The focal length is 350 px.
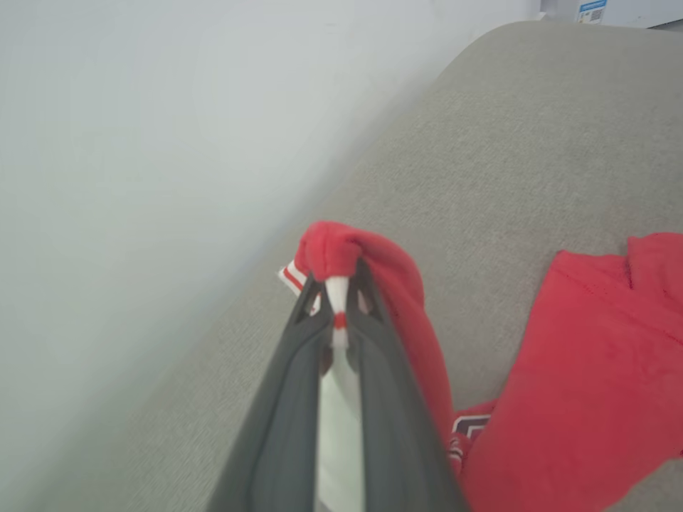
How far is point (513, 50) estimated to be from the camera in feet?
1.57

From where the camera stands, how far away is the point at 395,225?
1.180 feet

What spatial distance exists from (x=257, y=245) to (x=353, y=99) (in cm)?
28.5

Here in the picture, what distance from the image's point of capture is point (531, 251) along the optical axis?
0.30m

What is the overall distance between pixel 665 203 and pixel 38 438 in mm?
724

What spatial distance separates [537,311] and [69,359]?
0.50 meters

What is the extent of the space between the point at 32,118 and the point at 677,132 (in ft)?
2.00

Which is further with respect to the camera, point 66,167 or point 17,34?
point 66,167

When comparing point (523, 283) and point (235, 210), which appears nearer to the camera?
point (523, 283)

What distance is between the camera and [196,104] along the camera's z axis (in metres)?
0.40

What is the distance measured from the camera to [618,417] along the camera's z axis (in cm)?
20.5

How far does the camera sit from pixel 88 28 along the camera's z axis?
0.30 metres

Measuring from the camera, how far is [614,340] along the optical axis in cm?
22.7

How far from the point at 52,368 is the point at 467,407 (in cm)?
45.5

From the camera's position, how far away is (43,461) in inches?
17.46

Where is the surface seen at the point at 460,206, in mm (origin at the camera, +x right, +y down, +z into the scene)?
(119, -50, 346)

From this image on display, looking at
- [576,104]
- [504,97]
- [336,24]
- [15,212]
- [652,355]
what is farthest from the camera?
[336,24]

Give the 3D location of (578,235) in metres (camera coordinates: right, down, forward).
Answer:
(0.203, -0.017, 0.290)

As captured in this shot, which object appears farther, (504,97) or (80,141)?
(504,97)

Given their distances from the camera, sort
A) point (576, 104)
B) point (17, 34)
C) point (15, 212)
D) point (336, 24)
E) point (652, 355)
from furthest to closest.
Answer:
point (336, 24), point (576, 104), point (15, 212), point (17, 34), point (652, 355)

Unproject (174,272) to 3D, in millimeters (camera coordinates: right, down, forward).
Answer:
(-221, 21, 467)

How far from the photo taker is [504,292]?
0.28m

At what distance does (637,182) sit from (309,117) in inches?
16.19
